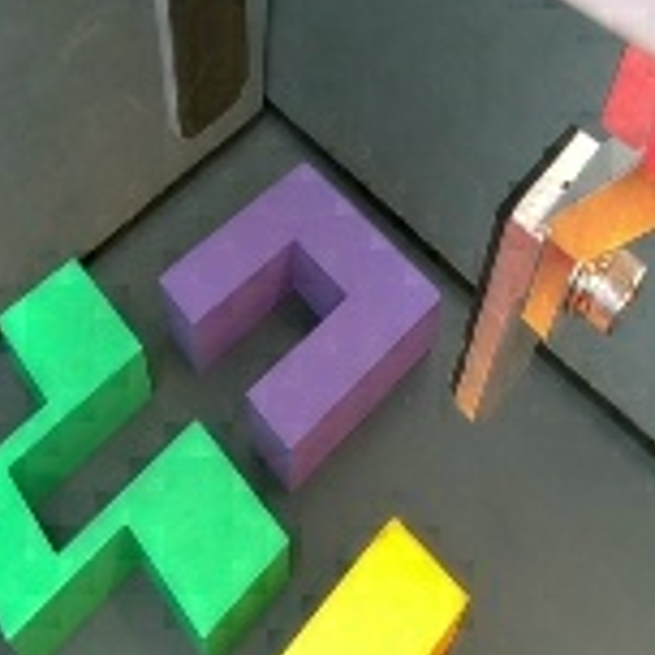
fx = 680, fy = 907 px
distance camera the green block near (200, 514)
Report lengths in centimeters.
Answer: 27.3cm
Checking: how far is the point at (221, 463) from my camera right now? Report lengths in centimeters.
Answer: 28.5cm
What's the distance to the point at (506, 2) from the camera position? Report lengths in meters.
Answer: 0.364m
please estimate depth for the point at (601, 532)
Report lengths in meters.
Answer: 0.312m
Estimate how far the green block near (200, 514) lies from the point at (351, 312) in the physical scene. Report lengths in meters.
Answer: 0.104m
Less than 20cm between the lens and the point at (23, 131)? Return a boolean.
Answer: False
